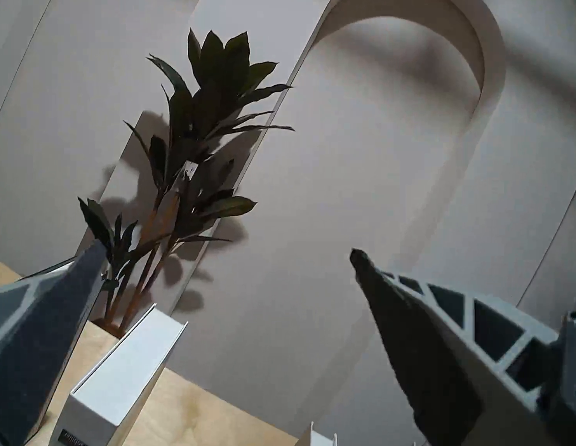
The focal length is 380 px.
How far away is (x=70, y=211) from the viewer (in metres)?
1.72

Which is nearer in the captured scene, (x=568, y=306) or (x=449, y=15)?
(x=449, y=15)

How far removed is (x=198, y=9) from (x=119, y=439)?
1543mm

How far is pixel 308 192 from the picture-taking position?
1.75m

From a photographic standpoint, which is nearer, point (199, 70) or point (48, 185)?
point (199, 70)

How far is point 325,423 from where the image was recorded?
5.661ft

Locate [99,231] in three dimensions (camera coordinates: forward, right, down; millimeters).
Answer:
(1322, -689, 47)

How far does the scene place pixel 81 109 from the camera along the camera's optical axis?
5.389ft

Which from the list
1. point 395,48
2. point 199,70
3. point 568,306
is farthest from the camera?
point 568,306

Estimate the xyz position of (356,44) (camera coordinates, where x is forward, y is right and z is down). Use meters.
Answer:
(1.630, 0.324, -0.791)

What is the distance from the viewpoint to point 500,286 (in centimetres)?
162.2

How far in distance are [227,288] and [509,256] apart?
48.64 inches

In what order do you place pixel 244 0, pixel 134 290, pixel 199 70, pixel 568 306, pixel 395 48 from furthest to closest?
pixel 568 306 > pixel 395 48 > pixel 134 290 > pixel 244 0 > pixel 199 70

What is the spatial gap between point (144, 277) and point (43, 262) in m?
0.72

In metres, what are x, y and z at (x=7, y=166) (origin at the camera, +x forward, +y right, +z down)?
(1.693, -1.432, -0.257)

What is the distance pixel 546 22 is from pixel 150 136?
1750 mm

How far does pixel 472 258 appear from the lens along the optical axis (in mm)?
1600

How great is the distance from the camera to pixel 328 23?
1613 millimetres

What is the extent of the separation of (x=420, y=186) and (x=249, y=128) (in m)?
0.85

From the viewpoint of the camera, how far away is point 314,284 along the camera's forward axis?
5.939ft

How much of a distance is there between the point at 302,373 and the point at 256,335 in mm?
286

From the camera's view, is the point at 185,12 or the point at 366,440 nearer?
the point at 185,12

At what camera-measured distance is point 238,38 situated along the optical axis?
43.59 inches
